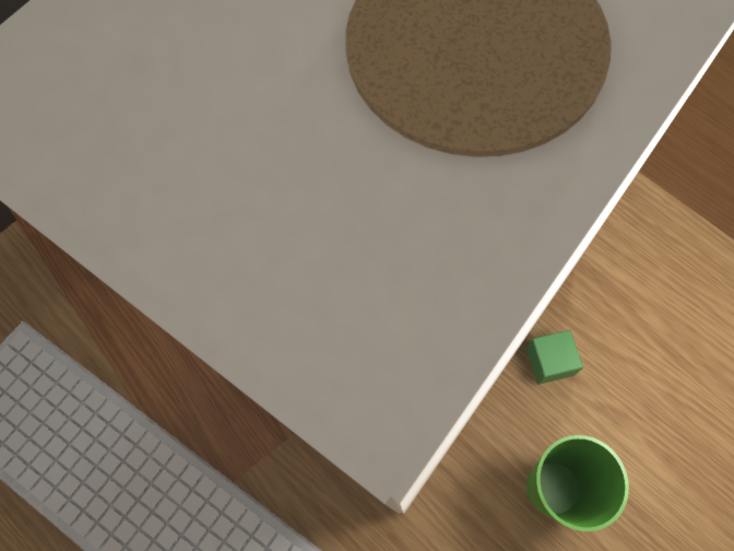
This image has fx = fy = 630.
Operator: For this photo, is the surface at (229, 236) or the cube at (554, 356) closer to the camera?
Options: the surface at (229, 236) | the cube at (554, 356)
Robot: the surface at (229, 236)
Operator: For this image, determine the depth of the cup at (579, 483).
Options: 63 cm | 414 cm | 118 cm | 221 cm
Robot: 63 cm
Operator: I'd like the distance from the camera to the keyboard at (99, 459).
Options: 66 cm | 41 cm
Robot: 66 cm
Operator: Need the closer of the surface at (8, 317) and the surface at (505, 135) to the camera.
Options: the surface at (8, 317) | the surface at (505, 135)
Robot: the surface at (505, 135)
